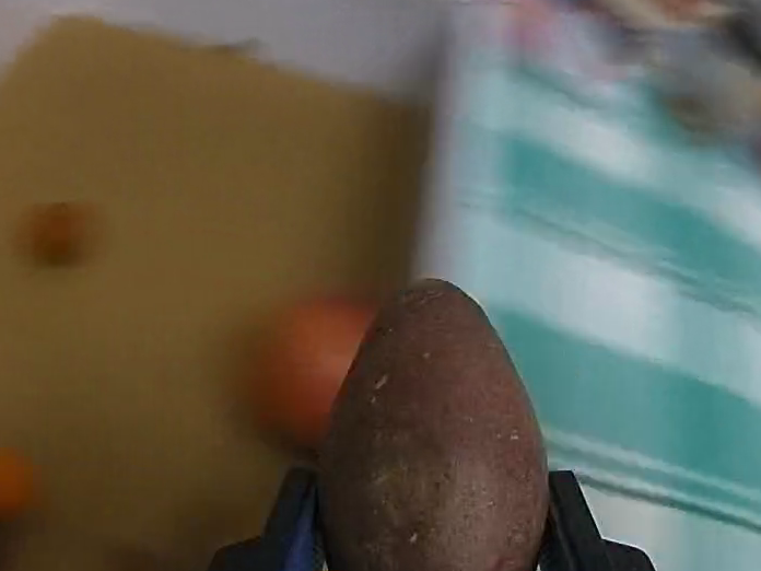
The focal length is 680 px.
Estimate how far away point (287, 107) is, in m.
0.431
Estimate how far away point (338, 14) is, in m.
0.421
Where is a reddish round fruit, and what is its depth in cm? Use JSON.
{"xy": [311, 347], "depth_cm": 27.2}
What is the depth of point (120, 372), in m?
0.291
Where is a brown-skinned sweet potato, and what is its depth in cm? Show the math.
Location: (432, 456)
Opposite edges: (319, 502), (539, 546)
Size in the image = √((539 − 319)² + (546 − 502)²) = 224 px
Real size ≈ 3.9 cm
Distance from the camera = focal length × real size ÷ size in the image = 680 × 3.9 ÷ 224 = 11.8 cm
